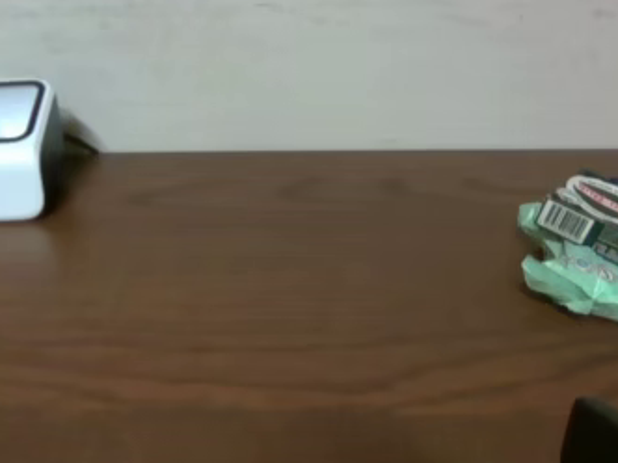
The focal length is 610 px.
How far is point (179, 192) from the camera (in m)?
0.546
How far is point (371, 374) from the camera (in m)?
0.344
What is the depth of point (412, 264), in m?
0.438
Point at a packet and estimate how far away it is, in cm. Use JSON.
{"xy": [589, 285], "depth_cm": 36.8}
